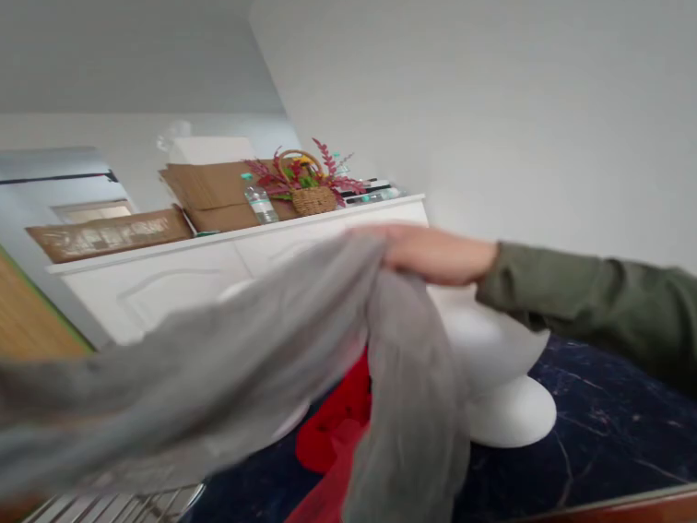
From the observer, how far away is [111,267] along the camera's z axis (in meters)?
0.891

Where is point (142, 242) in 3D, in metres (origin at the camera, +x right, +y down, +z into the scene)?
(-0.563, -0.067, 0.928)

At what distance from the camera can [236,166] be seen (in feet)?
3.489

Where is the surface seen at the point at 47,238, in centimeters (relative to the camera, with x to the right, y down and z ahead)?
(-75.1, -7.3, 88.7)

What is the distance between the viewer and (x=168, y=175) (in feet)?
3.384

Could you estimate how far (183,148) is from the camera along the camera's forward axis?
1052 millimetres

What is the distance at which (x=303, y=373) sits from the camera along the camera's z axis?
0.494ft

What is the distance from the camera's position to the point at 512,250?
6.98 inches

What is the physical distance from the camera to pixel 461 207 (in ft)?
4.270

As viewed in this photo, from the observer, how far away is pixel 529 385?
1.270ft

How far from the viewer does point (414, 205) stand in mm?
1265

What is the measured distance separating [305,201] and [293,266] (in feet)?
2.962

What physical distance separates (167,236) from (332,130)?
128.4cm

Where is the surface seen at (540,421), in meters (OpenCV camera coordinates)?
(0.255, 0.282, 0.334)
